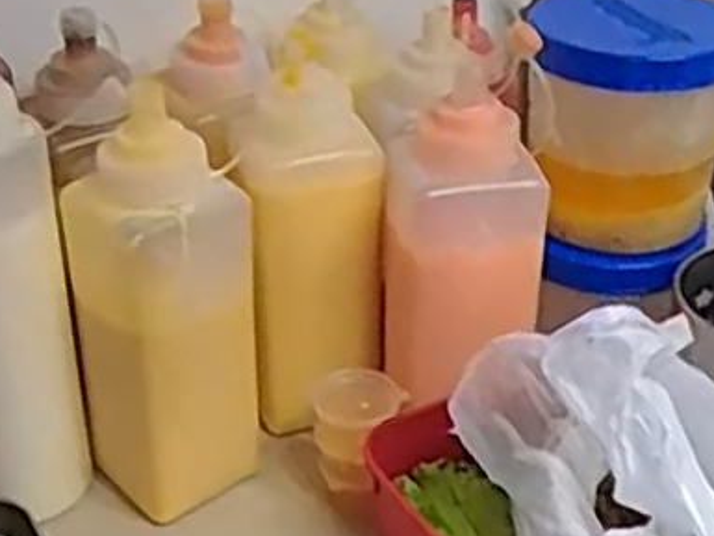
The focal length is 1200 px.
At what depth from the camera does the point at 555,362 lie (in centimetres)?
54.8

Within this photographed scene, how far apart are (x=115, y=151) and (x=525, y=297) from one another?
0.240 m

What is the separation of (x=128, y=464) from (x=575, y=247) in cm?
28.6

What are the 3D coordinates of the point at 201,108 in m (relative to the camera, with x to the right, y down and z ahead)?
(-0.092, -0.094, 0.711)

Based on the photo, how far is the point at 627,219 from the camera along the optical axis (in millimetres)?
694

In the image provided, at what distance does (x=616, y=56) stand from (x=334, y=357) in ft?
0.773

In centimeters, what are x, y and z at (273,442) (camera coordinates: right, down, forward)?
(-5.2, 10.8, 74.8)

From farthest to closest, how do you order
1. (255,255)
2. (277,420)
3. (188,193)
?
1. (277,420)
2. (255,255)
3. (188,193)

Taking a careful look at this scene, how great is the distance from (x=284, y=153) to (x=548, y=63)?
0.147 meters

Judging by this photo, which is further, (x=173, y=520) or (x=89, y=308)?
(x=173, y=520)

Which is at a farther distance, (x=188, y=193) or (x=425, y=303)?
(x=425, y=303)

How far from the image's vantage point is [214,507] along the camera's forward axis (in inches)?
27.48

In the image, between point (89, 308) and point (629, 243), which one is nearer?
point (89, 308)

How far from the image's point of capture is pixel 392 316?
2.352ft

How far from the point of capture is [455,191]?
2.078ft

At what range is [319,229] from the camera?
67.5 centimetres

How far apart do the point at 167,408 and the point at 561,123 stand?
26.6 centimetres

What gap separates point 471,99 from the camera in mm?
637

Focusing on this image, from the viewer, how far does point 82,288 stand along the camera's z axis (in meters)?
0.610

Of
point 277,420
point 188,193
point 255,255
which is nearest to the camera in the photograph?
point 188,193

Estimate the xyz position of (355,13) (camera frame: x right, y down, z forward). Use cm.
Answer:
(-0.1, -15.8, 74.7)

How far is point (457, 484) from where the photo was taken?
2.161 feet

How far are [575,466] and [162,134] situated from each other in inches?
10.55
